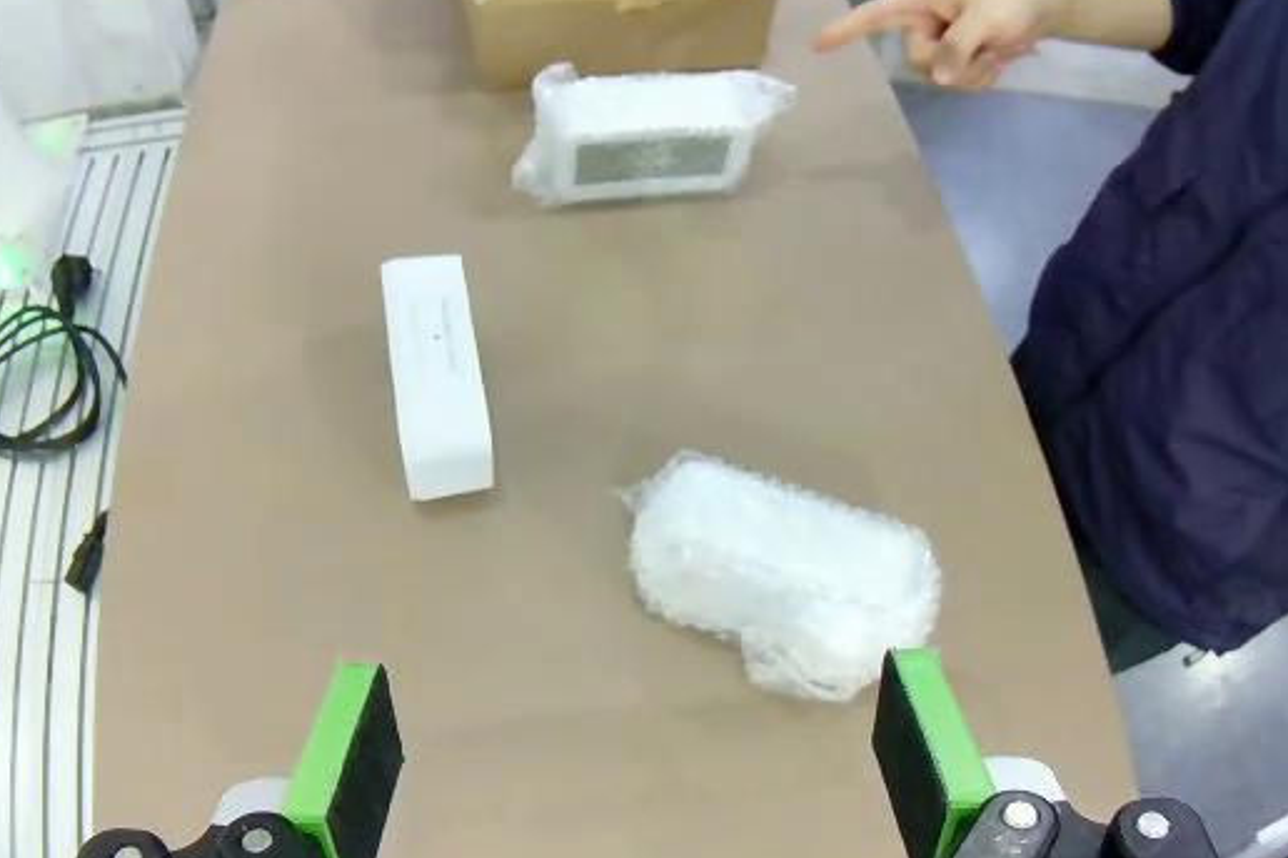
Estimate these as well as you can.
[request] the white block @ [440, 402], width
Options: 4 inches | 2 inches | 3 inches | 1 inch
[reply] 2 inches
[request] Depth of the white block @ [440, 402] from the viewer?
Options: 85 inches | 182 inches | 18 inches | 40 inches
[reply] 18 inches
[request] Okay, and how long is the white block @ [440, 402]?
Options: 4 inches | 5 inches
[reply] 5 inches
